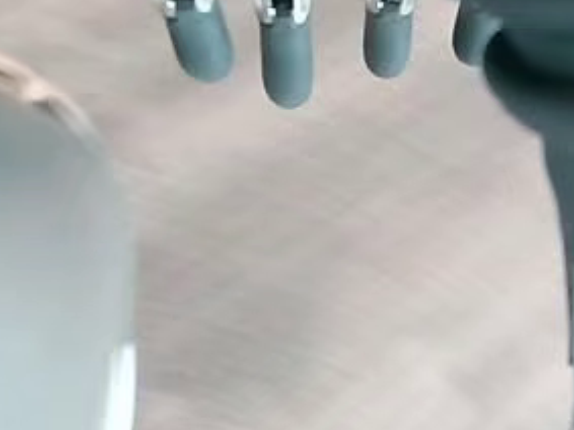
Q: Are the camera and the surface at (305, 149) separated by more than 140 cm? Reply YES or NO.
A: NO
Q: How far from the camera would you say the surface at (467, 96) is?
A: 61.1 cm
Q: What's the distance from my viewpoint to the surface at (142, 134)?
A: 55.5 cm
Q: how far away is the surface at (142, 47) from the camera in this shot
A: 56.0 cm
Q: Camera-to-surface at (220, 171) range?
A: 56.4 cm
Q: distance camera the surface at (256, 420)
A: 55.6 cm
Q: depth from camera for the surface at (128, 63)
A: 55.8 cm
